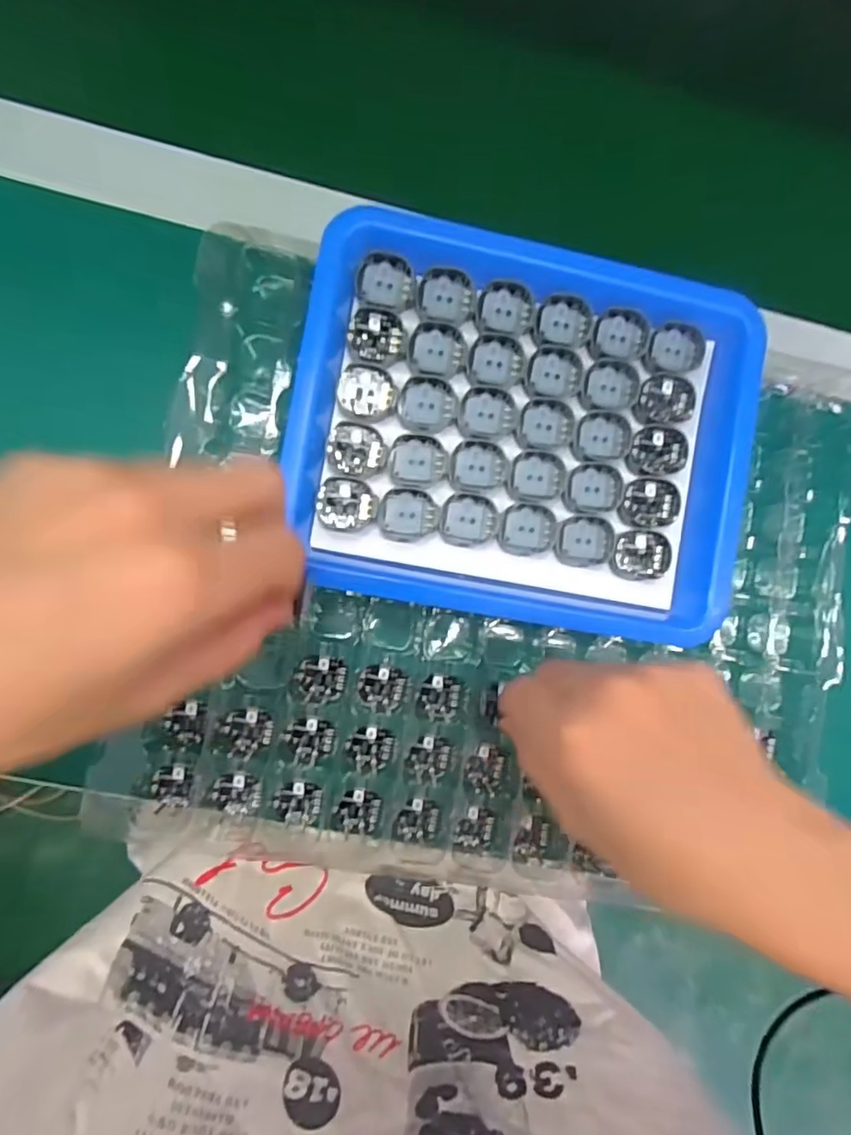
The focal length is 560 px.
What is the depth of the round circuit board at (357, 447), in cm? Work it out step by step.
Opposite edges: (327, 450), (388, 450)
Physical size ≈ 2.8 cm
Apparent size = 388 − 327 = 61 px
Distance = focal length × physical size ÷ apparent size = 560 × 2.8 ÷ 61 = 25.7 cm
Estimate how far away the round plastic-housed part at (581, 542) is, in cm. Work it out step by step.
Opposite edges: (555, 542), (613, 542)
Physical size ≈ 2.8 cm
Apparent size = 613 − 555 = 58 px
Distance = focal length × physical size ÷ apparent size = 560 × 2.8 ÷ 58 = 27.0 cm
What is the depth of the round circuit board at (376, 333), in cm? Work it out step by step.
Opposite edges: (376, 309), (376, 365)
Physical size ≈ 2.7 cm
Apparent size = 365 − 309 = 56 px
Distance = focal length × physical size ÷ apparent size = 560 × 2.7 ÷ 56 = 27.0 cm
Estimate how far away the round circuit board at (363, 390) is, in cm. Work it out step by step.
Opposite edges: (336, 394), (397, 394)
Physical size ≈ 2.9 cm
Apparent size = 397 − 336 = 61 px
Distance = focal length × physical size ÷ apparent size = 560 × 2.9 ÷ 61 = 26.6 cm
